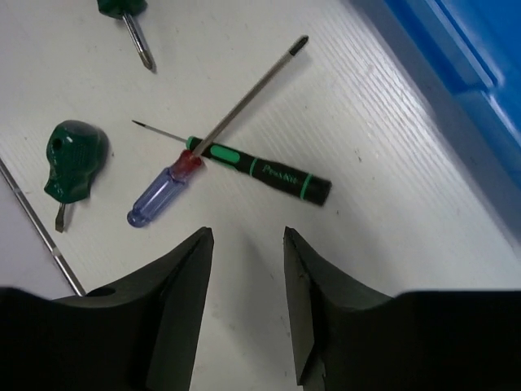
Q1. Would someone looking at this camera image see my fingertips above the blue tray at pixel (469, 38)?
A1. No.

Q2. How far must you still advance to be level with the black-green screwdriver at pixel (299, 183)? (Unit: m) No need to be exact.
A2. 0.04 m from the fingertips.

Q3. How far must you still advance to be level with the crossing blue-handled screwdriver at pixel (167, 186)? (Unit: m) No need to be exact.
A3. 0.06 m from the fingertips.

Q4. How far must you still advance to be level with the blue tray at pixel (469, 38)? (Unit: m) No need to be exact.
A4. 0.04 m from the fingertips.

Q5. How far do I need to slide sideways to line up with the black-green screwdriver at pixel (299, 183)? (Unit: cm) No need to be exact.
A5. That's 3 cm right.

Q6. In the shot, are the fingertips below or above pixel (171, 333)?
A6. In the shot, the fingertips are above pixel (171, 333).

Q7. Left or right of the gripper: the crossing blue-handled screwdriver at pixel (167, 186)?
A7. Looks like left.

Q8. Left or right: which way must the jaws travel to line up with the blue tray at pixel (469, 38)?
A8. Should be right.

